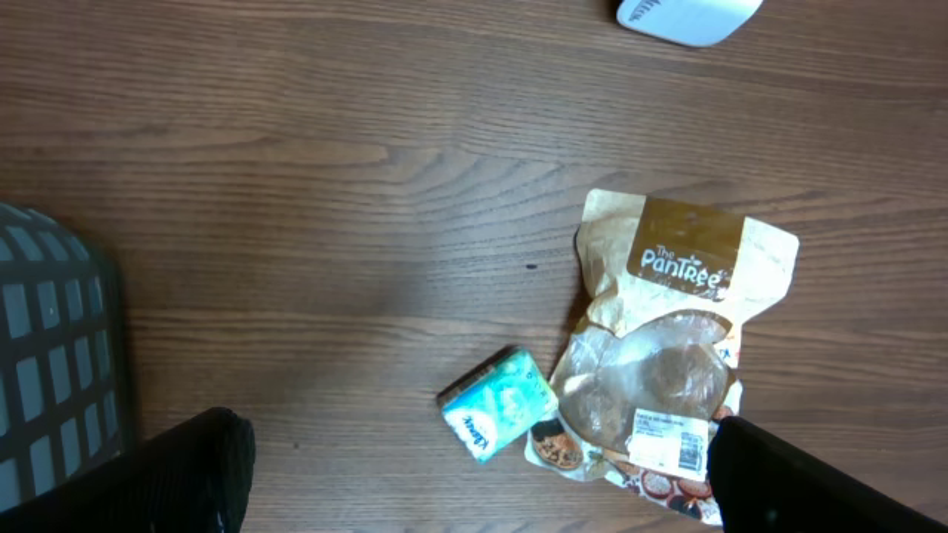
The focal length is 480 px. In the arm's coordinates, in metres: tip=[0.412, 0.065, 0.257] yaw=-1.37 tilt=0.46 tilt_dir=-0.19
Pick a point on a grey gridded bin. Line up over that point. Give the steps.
Grey gridded bin: pixel (67, 431)
Going straight down, the gripper lands at: (408, 300)
Offset right in the image ~ -0.169 m
Offset up in the image ~ -0.052 m
Image right, in the arm's axes = (cos(yaw), sin(yaw)) = (cos(-1.37), sin(-1.37)) = (0.199, -0.980)
Image up, in the arm's axes = (-sin(yaw), cos(yaw)) = (0.980, 0.199)
Move = offset right * image right + offset up * image up = -0.169 * (0.199, -0.980) + (-0.052) * (0.980, 0.199) = (-0.085, 0.155) m
New position = tip + move = (0.412, 0.065) + (-0.085, 0.155) = (0.327, 0.220) m
Distance to move = sqrt((-0.085)**2 + 0.155**2) = 0.177 m
Lined up before the move (within 0.02 m)? 0.177 >= 0.02, so no
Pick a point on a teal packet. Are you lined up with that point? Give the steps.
Teal packet: pixel (501, 397)
Going straight down, the gripper lands at: (408, 300)
Offset right in the image ~ 0.065 m
Offset up in the image ~ -0.067 m
Image right, in the arm's axes = (cos(yaw), sin(yaw)) = (cos(-1.37), sin(-1.37)) = (0.199, -0.980)
Image up, in the arm's axes = (-sin(yaw), cos(yaw)) = (0.980, 0.199)
Move = offset right * image right + offset up * image up = 0.065 * (0.199, -0.980) + (-0.067) * (0.980, 0.199) = (-0.053, -0.077) m
New position = tip + move = (0.412, 0.065) + (-0.053, -0.077) = (0.359, -0.012) m
Distance to move = sqrt((-0.053)**2 + (-0.077)**2) = 0.093 m
Lined up (within 0.02 m)? 0.093 >= 0.02, so no
